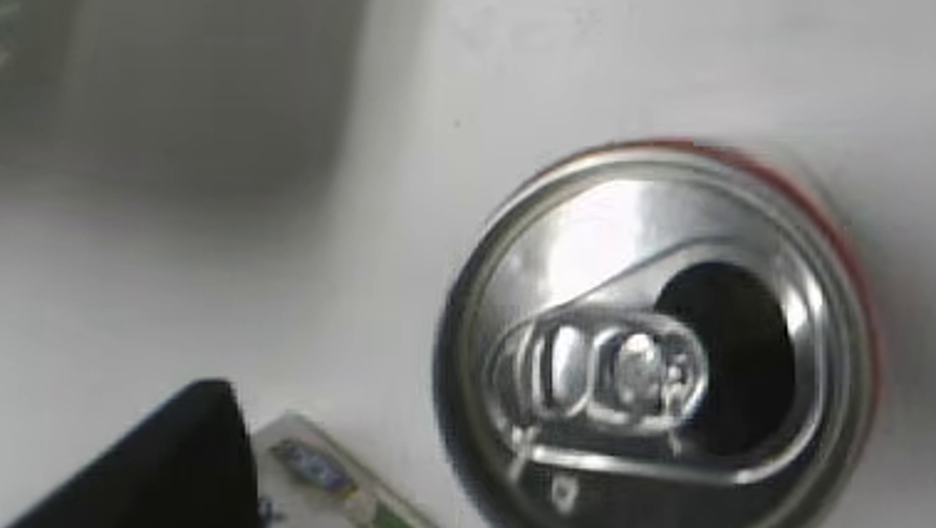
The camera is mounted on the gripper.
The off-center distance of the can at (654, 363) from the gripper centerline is 0.6 centimetres to the right.
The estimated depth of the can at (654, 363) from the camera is 14.1 centimetres.
